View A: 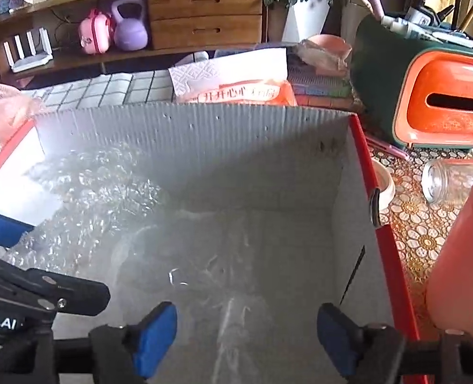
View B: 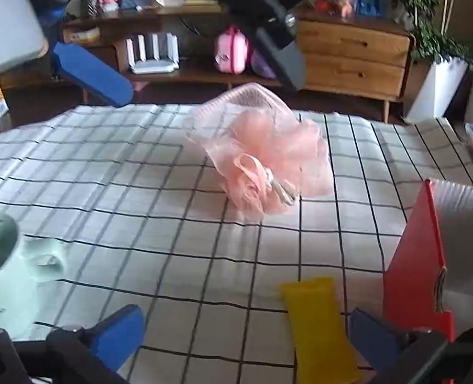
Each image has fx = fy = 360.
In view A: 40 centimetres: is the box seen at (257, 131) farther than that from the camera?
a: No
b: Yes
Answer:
a
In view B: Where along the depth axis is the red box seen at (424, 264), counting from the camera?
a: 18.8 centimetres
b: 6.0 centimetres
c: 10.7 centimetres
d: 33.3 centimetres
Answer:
a
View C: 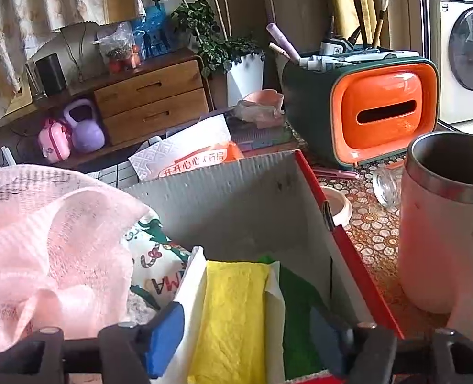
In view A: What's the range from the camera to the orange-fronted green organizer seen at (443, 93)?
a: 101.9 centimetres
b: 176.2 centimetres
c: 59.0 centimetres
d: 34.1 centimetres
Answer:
d
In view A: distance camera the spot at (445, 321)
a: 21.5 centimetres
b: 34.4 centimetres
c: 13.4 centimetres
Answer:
a
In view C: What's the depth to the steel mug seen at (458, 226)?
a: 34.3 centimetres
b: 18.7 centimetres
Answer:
b
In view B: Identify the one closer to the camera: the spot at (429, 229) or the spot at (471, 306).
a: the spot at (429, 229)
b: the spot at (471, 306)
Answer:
a
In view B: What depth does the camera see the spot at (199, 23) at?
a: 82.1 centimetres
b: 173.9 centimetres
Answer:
b
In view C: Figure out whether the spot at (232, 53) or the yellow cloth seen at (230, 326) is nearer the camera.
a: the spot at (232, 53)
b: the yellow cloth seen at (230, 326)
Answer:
b
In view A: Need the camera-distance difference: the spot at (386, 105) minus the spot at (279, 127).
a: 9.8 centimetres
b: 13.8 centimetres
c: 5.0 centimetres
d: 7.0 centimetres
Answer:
a
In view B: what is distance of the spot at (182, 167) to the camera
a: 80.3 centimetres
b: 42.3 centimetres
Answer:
b
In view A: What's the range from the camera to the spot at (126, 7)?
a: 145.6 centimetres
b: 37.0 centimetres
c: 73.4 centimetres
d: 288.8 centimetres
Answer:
a
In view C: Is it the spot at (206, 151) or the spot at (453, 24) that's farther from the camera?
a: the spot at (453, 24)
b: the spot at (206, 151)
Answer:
a
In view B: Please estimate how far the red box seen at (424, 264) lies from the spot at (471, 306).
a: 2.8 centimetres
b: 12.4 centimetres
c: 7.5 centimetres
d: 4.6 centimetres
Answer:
b
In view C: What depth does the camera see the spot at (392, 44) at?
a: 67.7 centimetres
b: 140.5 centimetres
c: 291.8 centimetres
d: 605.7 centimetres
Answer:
b
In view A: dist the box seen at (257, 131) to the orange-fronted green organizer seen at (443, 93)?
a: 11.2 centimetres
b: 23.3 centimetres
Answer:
b
